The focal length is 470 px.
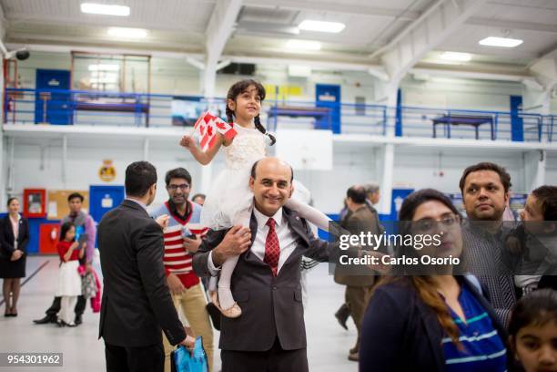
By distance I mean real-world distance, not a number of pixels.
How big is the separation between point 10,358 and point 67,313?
1660 mm

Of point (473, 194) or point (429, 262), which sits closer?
point (429, 262)

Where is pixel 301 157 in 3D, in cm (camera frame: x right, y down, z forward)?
(75, -92, 1495)

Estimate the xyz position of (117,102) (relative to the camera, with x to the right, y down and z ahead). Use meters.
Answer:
(-5.36, -2.78, 15.53)

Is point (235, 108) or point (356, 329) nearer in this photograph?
point (235, 108)

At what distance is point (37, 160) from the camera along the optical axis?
16484 mm

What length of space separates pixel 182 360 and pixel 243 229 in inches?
45.8

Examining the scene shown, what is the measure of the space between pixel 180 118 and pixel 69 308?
30.8 ft

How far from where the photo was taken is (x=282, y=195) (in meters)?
2.52

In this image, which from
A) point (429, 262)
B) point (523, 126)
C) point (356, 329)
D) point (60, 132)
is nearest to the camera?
point (429, 262)

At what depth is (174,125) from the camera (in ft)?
53.0

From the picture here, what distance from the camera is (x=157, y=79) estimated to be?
1772 centimetres

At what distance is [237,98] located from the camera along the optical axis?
334cm

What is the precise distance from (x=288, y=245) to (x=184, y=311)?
85.1 inches

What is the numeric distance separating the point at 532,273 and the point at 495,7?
13464 mm

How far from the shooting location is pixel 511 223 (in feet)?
9.45

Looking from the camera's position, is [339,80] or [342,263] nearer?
[342,263]

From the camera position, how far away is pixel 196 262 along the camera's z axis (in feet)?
8.75

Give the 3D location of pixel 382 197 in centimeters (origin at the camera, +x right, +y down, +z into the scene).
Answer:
(383, 42, 1711)

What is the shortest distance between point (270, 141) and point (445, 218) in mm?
1921

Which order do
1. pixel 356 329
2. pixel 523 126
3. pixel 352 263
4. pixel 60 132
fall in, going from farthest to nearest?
pixel 523 126, pixel 60 132, pixel 356 329, pixel 352 263

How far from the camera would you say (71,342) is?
249 inches

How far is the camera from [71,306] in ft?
24.7
